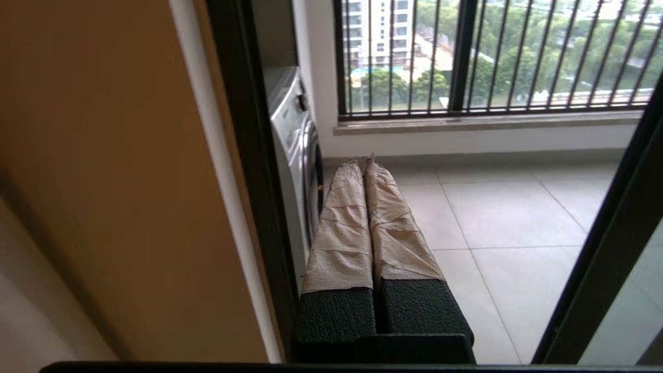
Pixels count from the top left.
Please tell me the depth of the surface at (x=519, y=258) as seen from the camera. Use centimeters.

About 154.9 centimeters.

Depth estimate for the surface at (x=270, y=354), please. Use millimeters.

The depth is 571 millimeters.

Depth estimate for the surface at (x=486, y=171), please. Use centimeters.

It's about 217.7 centimeters away.

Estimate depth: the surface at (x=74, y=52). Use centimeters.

Its depth is about 28.7 centimeters.

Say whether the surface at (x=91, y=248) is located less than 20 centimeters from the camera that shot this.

no

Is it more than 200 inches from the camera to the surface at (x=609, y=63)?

no

